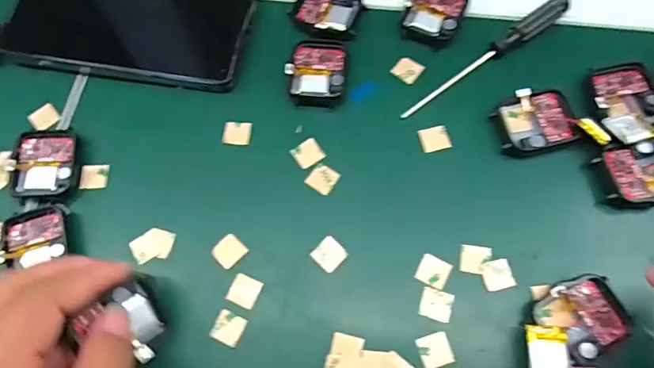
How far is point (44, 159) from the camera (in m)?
0.272
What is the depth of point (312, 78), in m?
0.286
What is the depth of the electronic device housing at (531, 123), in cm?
27.1
